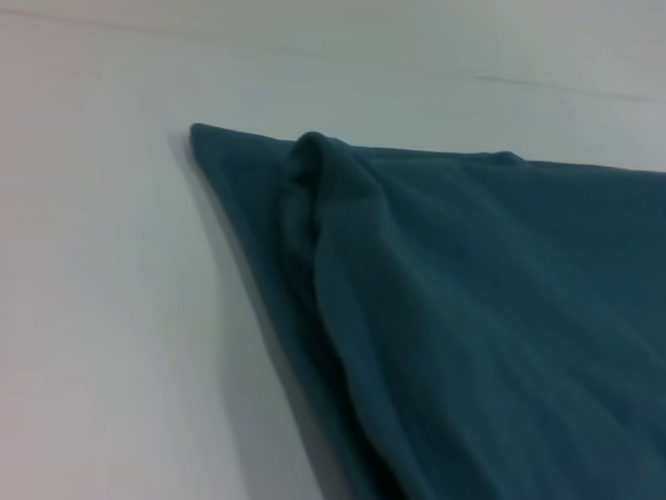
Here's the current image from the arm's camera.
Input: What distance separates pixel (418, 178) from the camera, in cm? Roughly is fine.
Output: ~36 centimetres.
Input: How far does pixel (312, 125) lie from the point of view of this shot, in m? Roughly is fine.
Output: ~0.38 metres.
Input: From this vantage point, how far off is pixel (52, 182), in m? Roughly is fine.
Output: ~0.28 metres.
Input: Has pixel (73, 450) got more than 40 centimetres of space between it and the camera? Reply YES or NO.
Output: NO.
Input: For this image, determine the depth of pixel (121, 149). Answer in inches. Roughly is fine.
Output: ~12 inches.
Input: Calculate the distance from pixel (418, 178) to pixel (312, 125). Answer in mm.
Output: ~61 millimetres.
